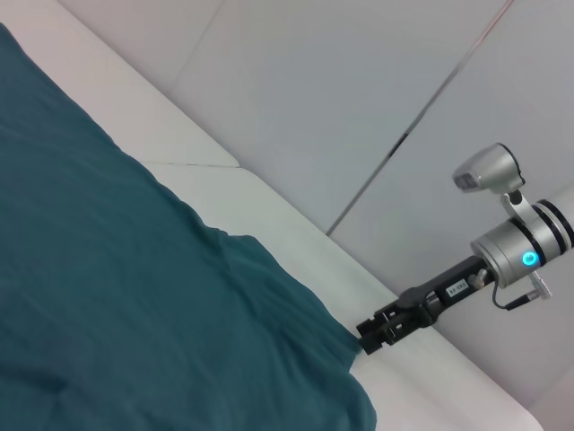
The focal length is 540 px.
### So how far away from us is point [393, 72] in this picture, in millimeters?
805 mm

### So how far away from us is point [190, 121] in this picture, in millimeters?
931 mm

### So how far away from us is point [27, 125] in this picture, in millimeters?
545 mm

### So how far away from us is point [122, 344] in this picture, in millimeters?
364 mm

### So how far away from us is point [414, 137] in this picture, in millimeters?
801 mm

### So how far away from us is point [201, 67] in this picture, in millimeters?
933 mm

